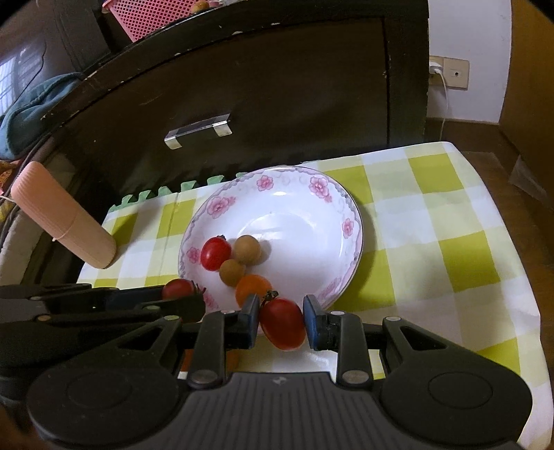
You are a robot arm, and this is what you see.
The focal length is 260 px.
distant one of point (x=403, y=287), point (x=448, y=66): point (x=448, y=66)
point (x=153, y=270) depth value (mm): 296
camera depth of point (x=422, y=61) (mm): 185
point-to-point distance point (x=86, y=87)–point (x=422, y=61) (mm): 400
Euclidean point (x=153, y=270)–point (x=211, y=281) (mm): 99
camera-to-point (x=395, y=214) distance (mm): 245
